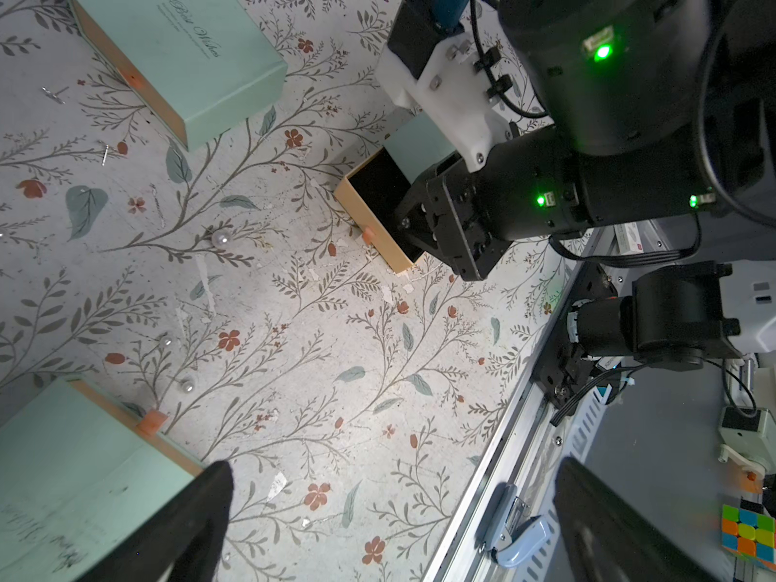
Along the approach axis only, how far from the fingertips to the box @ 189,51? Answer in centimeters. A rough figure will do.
19 cm.

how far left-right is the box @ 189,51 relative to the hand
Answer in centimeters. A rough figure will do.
13 cm left.

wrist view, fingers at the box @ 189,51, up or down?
Up.

